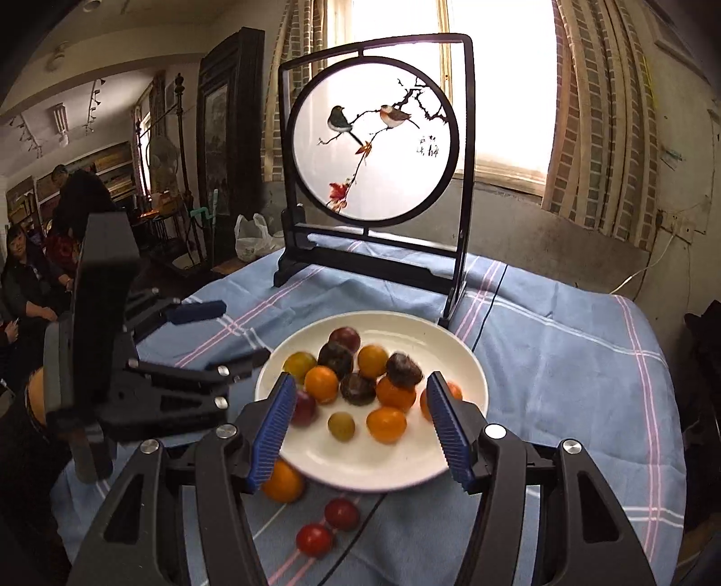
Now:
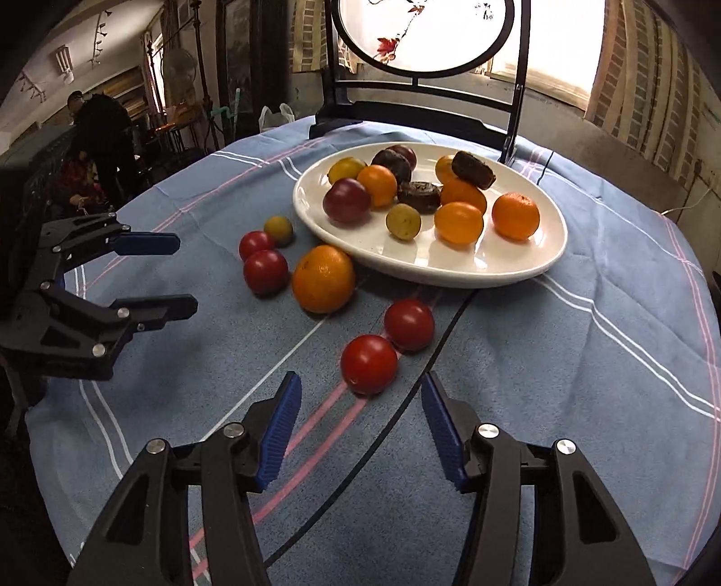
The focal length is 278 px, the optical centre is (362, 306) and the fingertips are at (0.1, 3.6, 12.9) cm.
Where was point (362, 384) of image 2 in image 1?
[309, 553]
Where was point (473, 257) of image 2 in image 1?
[398, 448]
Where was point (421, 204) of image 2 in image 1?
[358, 399]
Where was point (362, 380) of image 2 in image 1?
[310, 550]
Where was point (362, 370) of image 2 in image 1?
[309, 546]
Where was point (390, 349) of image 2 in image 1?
[326, 533]
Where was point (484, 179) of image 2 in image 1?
[412, 381]
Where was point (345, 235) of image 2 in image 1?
[298, 435]
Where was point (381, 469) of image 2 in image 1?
out of view
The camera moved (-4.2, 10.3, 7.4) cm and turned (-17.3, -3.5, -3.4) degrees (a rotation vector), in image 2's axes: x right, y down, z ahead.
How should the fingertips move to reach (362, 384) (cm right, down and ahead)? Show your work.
In image 1: (309, 553)
Lens distortion: too large to triangulate
Depth ≈ 13.3 cm
Right of the camera = (x − centre x) × depth / focal length = (362 − 362) × 13.3 / 278 = 0.0 cm
Down from the camera = (y − centre y) × depth / focal length = (384 − 306) × 13.3 / 278 = 3.7 cm
From the fingertips = (right, down, depth) − fingertips = (0.0, 3.7, 13.3) − (0.1, 3.6, 12.9) = (-0.1, 0.1, 0.4) cm
Between the fingers? yes
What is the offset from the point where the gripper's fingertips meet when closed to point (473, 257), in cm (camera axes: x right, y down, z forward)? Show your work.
In image 1: (398, 448)
Lens distortion: too large to triangulate
Depth ≈ 20.4 cm
Right of the camera ≈ 8.7 cm
Down from the camera ≈ -3.9 cm
From the fingertips = (right, down, depth) − fingertips = (8.7, -3.9, 20.4) − (0.1, 3.6, 12.9) = (8.6, -7.5, 7.5) cm
Between the fingers? no
